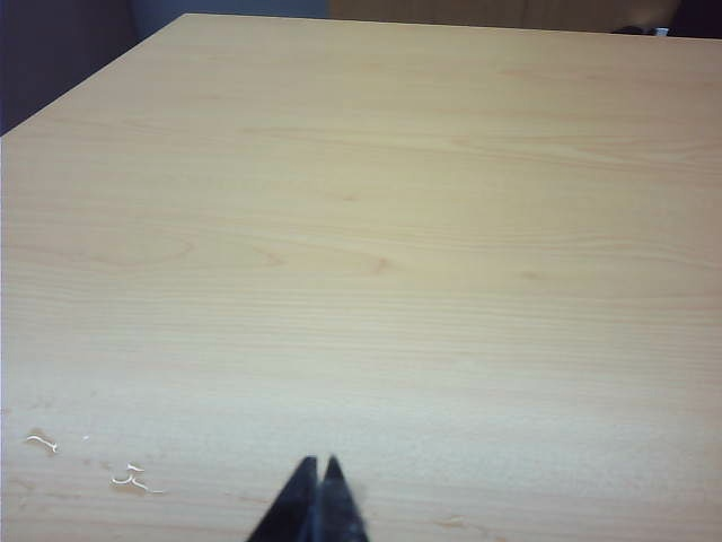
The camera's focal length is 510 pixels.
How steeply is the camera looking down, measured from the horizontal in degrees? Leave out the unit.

39

